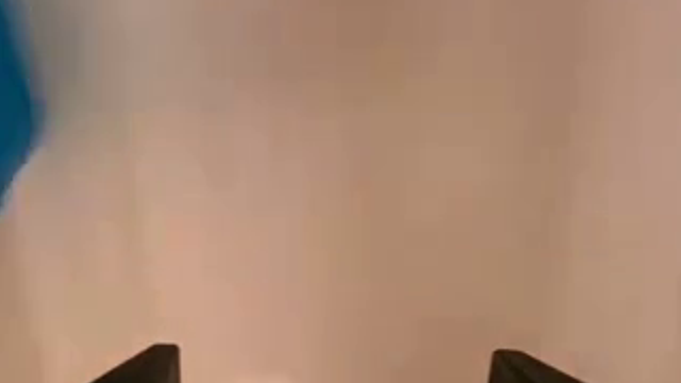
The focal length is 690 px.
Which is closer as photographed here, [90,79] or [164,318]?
[90,79]

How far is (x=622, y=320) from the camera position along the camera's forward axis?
246mm

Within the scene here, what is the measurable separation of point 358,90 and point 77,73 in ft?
0.29

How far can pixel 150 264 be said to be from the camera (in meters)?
0.24

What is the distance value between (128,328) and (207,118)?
86mm

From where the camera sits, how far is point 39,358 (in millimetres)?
251

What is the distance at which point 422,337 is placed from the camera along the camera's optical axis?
0.25m

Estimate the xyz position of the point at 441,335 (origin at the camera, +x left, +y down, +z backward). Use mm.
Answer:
(-36, 52, -247)

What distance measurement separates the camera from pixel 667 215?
234 millimetres

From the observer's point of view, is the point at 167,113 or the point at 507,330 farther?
the point at 507,330

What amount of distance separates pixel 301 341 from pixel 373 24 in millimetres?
112

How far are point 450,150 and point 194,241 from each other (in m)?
0.09

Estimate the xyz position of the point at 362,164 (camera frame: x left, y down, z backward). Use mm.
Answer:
(-7, -8, -228)

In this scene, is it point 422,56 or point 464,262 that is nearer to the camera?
point 422,56

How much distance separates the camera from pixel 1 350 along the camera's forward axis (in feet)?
0.82

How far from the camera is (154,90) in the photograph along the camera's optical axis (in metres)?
0.22

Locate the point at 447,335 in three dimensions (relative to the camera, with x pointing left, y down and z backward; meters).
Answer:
(-0.038, 0.052, -0.247)

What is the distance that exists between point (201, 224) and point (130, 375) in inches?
5.71

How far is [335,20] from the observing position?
0.702ft

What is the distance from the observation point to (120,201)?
0.23 metres

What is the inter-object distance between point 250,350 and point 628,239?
0.444 ft
